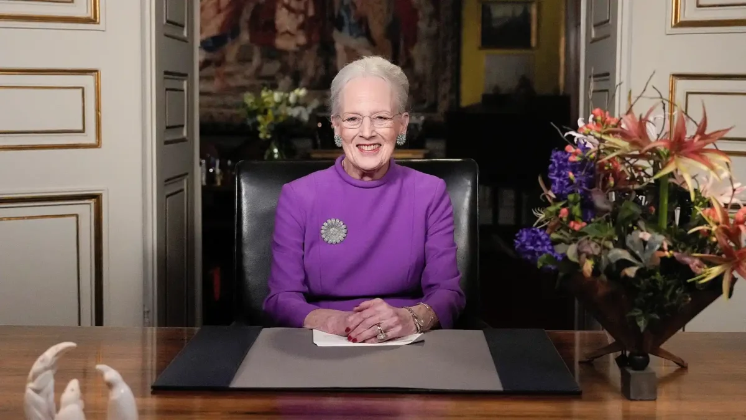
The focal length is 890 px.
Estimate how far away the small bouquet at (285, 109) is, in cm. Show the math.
Endpoints: (243, 105), (319, 105)
True span: about 40.1 cm
Span in pixels = 319 - 243 = 76 px
Depth = focal length * true span / span in pixels = 890 * 40.1 / 76 = 469.6 cm
